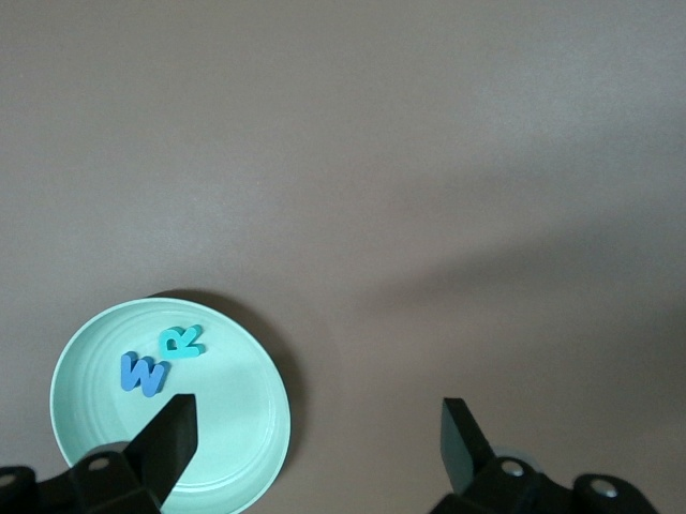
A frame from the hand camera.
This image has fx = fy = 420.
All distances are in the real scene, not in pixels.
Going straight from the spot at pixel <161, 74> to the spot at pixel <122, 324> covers 205 millimeters.
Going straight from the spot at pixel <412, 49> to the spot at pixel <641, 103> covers 175 millimeters.
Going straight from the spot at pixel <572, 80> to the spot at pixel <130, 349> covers 414 millimeters.
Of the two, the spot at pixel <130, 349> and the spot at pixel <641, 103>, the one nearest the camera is the spot at pixel <641, 103>.
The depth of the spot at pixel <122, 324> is 345 millimeters.
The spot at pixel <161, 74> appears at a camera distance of 322 millimeters.
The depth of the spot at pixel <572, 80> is 307 millimeters.
